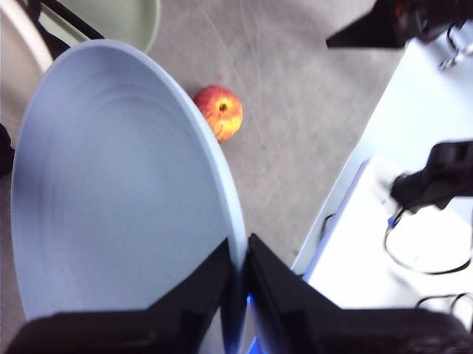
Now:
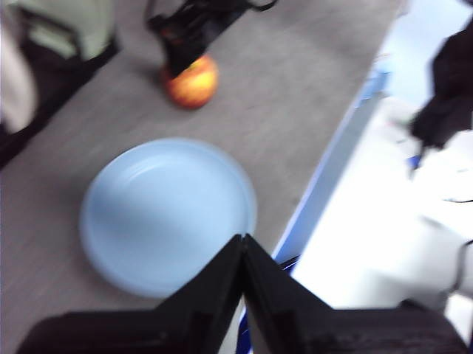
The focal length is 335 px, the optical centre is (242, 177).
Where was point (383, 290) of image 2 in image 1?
hidden
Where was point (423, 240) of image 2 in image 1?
[389, 296]
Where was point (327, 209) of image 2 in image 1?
[321, 261]
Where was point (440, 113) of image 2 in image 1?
[425, 193]
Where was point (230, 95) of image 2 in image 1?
[246, 131]
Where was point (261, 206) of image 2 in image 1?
hidden
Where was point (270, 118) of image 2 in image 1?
[280, 162]
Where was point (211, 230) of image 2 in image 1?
hidden
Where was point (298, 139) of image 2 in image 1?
[302, 188]
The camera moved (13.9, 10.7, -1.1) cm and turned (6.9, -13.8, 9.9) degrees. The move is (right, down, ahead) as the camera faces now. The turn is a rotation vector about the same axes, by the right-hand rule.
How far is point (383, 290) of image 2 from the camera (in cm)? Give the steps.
Same point in image 1: hidden, so can't triangulate
Depth: about 40.4 cm
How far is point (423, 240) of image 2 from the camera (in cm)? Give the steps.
Same point in image 1: (389, 296)
Lens distortion: small
With the camera's turn undone = (389, 296) rotated by (-6.9, 13.8, -9.9) degrees = (539, 327)
Shift in x = 539 - 423 = 116 px
Pixels from centre = 539 - 242 = 297 px
Depth = (focal length * move right - pixels from centre * move ahead) / shift = (335 * 13.9 - 297 * (-1.1)) / 116 = (4656.5 - (-326.7)) / 116 = 4983.2 / 116 = 43.0 cm
